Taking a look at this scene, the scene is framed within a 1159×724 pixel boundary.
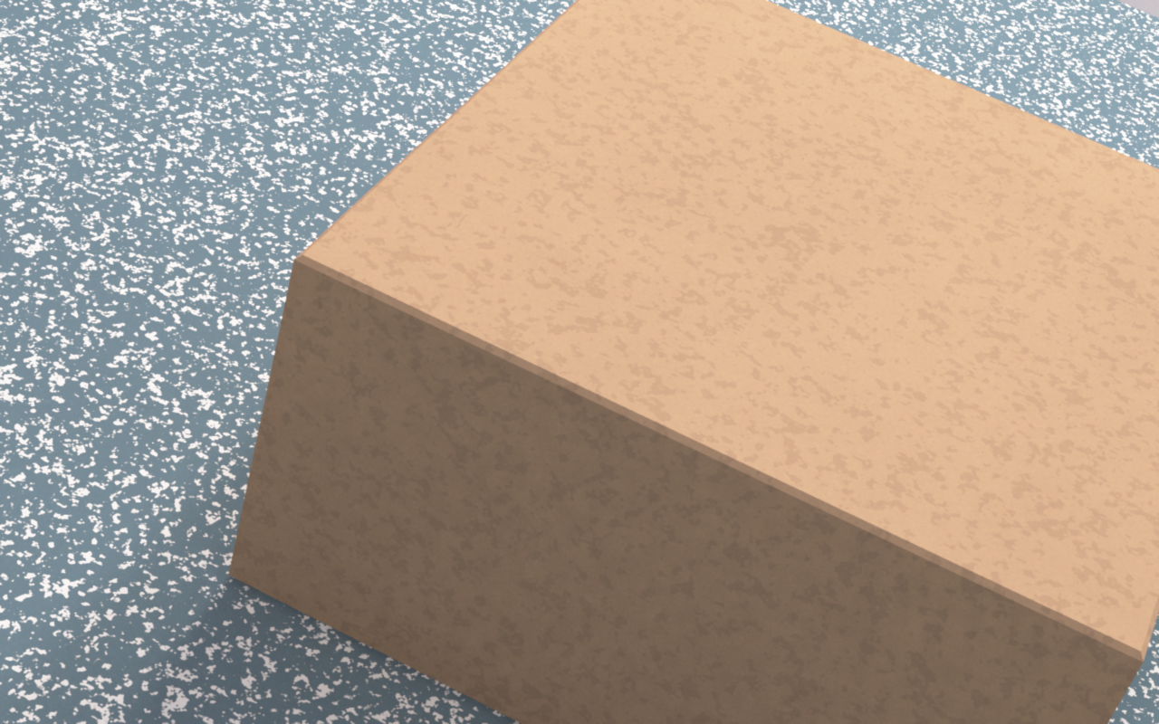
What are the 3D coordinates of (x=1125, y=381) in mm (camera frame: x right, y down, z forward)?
(81, 3, 321)

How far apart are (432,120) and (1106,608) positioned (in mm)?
212

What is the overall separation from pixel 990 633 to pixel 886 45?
0.885ft

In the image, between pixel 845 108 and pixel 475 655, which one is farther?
pixel 845 108

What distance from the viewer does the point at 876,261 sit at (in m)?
0.330

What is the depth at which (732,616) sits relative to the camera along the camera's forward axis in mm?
296

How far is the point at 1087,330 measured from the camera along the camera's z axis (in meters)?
0.330

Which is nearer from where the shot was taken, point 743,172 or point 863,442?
point 863,442

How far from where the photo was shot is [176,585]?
32.8 centimetres

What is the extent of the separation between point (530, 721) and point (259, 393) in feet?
0.267

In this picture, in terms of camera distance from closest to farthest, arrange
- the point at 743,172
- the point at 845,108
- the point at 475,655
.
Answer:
1. the point at 475,655
2. the point at 743,172
3. the point at 845,108

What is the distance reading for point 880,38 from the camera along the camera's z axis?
52.8 cm

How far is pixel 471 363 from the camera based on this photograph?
0.960 ft

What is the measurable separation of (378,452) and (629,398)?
0.040 metres

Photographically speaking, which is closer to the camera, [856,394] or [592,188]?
[856,394]

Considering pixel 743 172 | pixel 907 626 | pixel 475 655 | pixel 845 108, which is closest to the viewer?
pixel 907 626

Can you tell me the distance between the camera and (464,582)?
1.027 ft

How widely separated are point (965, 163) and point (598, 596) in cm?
10.6

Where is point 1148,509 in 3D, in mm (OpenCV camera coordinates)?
(78, 20, 298)

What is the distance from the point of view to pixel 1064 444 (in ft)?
1.001

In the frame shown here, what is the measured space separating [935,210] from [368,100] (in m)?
0.146

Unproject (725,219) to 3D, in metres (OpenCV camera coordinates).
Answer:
(0.022, -0.022, 0.329)

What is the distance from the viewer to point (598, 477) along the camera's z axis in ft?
0.963
